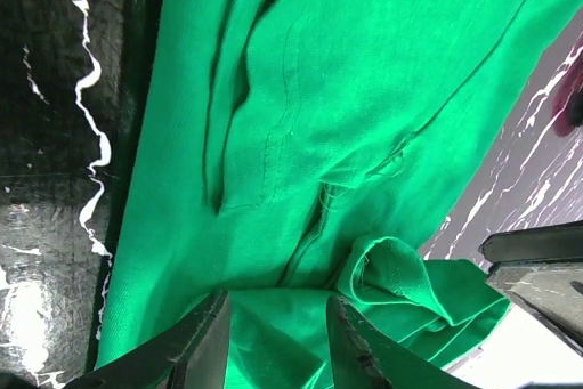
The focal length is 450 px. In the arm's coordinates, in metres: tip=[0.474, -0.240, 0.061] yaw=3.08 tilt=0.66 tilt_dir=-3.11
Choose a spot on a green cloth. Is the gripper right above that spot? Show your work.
Green cloth: pixel (330, 103)
Spot straight below the gripper: (220, 237)
Error right in the image ≈ 0.043 m
Error up in the image ≈ 0.046 m
Image right, in the arm's axes = (cos(yaw), sin(yaw)) = (cos(3.08), sin(3.08)) = (-0.998, 0.062)
Image up, in the arm's axes = (-sin(yaw), cos(yaw)) = (-0.062, -0.998)
Move = error right · image right + error up · image up = 0.043 · (-0.998, 0.062) + 0.046 · (-0.062, -0.998) = (-0.046, -0.043) m
Target = tip + move = (0.474, -0.240) + (-0.046, -0.043) = (0.428, -0.283) m
Length of the move = √((-0.046)² + (-0.043)²) = 0.063 m
Lined up (within 0.02 m)? 0.063 ≥ 0.02, so no
